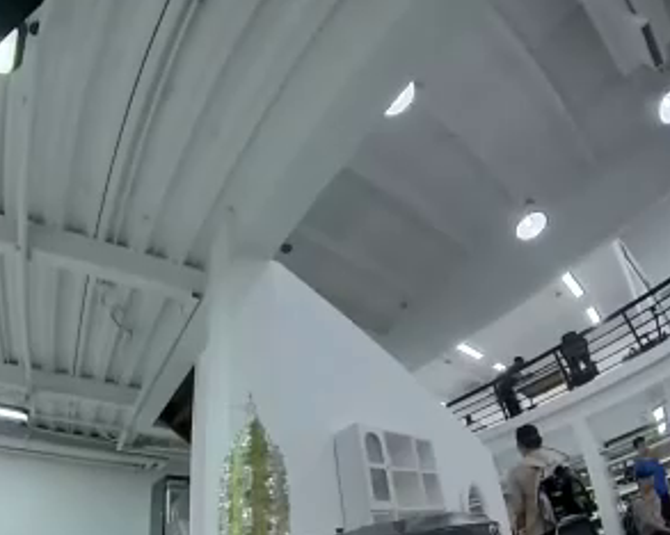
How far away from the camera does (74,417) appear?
9.401 feet

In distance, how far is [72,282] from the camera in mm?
1842

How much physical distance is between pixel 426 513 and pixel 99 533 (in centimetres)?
354.4

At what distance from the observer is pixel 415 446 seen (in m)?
2.634

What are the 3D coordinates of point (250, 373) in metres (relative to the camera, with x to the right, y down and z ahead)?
(-0.301, 0.377, 1.193)

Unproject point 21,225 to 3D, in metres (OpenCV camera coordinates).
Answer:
(-1.411, -0.315, 1.277)

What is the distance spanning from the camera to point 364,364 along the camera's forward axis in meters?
3.219

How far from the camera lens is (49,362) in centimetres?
227.3

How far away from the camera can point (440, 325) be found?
6026 millimetres

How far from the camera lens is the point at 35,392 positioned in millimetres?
2187

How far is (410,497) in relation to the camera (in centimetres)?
223.0

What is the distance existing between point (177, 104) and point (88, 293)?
136.3 centimetres

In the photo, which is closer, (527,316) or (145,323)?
(145,323)

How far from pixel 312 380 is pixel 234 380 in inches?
60.83

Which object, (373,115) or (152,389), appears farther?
(152,389)

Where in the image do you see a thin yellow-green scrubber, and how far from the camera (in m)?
(252, 494), 0.076 m

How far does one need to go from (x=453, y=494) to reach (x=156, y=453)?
3224mm

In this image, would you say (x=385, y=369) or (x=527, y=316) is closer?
(x=385, y=369)
